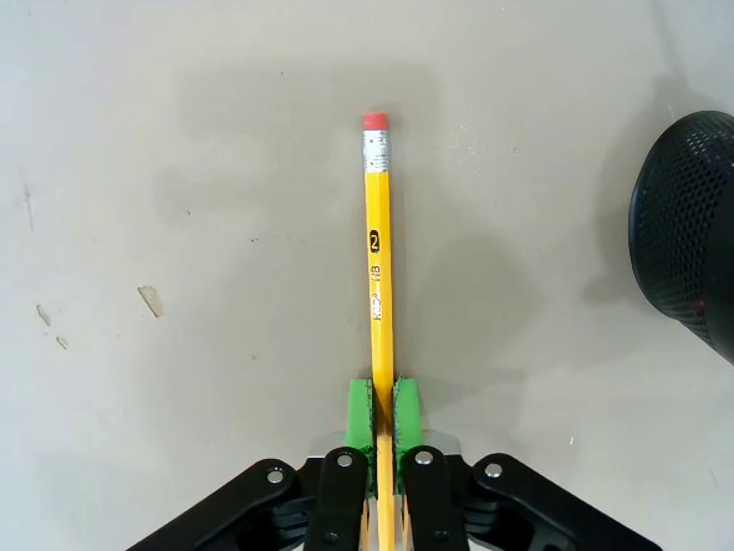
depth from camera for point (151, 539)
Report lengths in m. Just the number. 0.074
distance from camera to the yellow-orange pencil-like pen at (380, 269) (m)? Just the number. 0.138
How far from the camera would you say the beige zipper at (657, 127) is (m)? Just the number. Not in the image.
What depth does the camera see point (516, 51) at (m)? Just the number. 0.120
